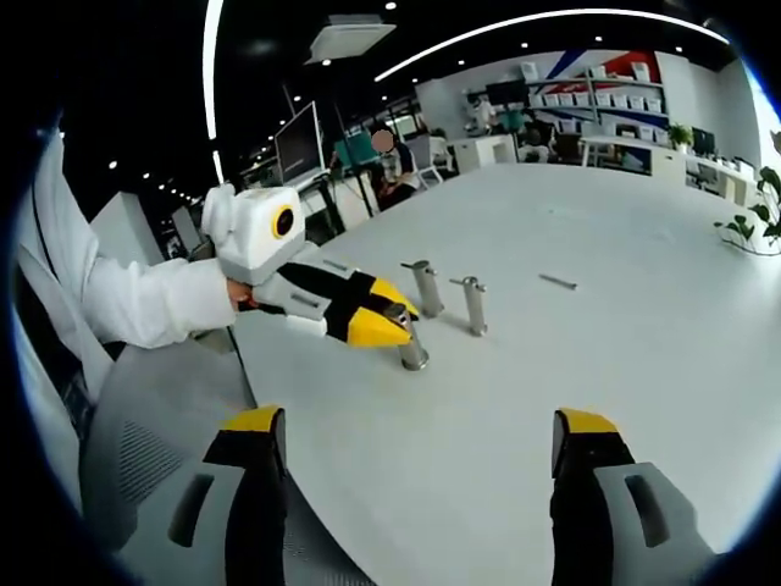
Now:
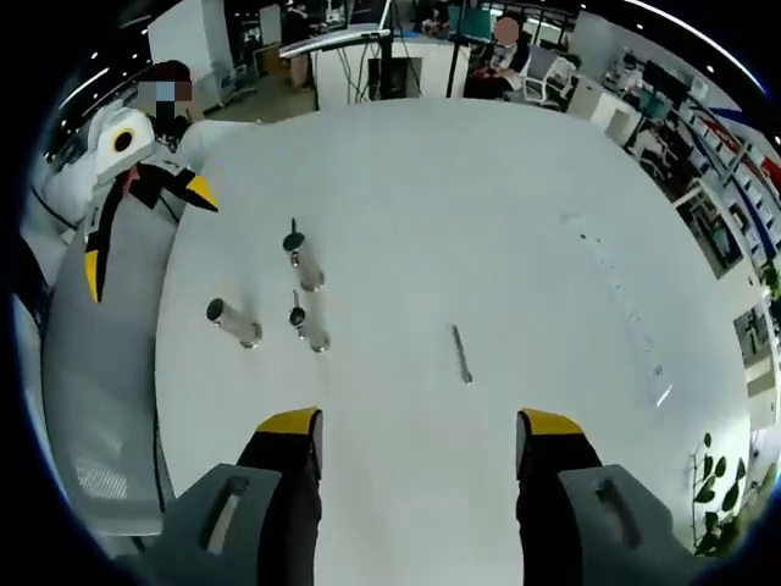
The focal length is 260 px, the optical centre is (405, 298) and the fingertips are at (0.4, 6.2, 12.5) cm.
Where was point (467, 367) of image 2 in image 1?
[567, 283]
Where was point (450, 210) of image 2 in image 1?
[475, 241]
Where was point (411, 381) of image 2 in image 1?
[549, 307]
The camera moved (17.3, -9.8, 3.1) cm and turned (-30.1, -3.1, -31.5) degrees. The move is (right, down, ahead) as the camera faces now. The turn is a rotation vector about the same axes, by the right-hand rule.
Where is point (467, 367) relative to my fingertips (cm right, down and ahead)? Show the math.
In image 1: (567, 283)
Lens distortion: too large to triangulate
Depth ≈ 21.3 cm
Right of the camera ≈ 5.3 cm
Down from the camera ≈ 5.9 cm
From the fingertips = (right, down, depth) - fingertips = (5.3, 5.9, 21.3) - (0.4, 6.2, 12.5) = (4.9, -0.3, 8.8) cm
Between the fingers? no
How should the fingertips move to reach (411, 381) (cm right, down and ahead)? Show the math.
In image 1: (549, 307)
Lens distortion: too large to triangulate
Depth ≈ 20.7 cm
Right of the camera ≈ 0.5 cm
Down from the camera ≈ 6.8 cm
From the fingertips = (right, down, depth) - fingertips = (0.5, 6.8, 20.7) - (0.4, 6.2, 12.5) = (0.1, 0.6, 8.2) cm
Between the fingers? no
